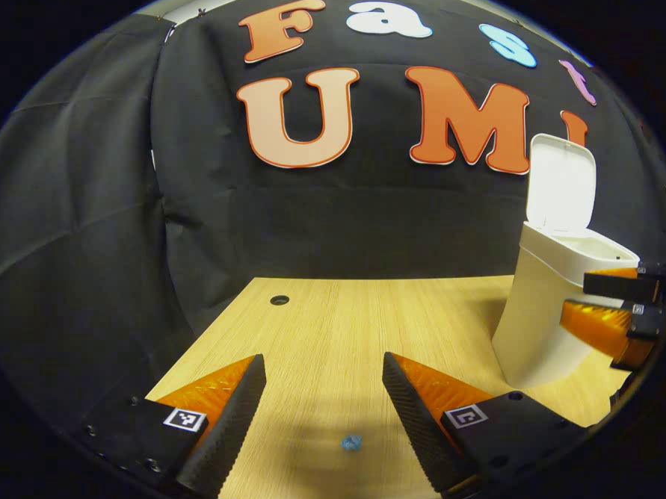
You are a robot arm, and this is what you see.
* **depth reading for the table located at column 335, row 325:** 466 mm
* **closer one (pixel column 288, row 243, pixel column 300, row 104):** pixel column 300, row 104
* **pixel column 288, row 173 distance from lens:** 595 mm
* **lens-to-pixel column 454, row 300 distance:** 524 mm
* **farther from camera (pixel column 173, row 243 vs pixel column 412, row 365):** pixel column 173, row 243
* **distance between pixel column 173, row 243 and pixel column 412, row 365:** 743 mm
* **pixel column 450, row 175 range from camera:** 581 mm
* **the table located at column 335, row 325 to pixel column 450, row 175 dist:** 531 mm
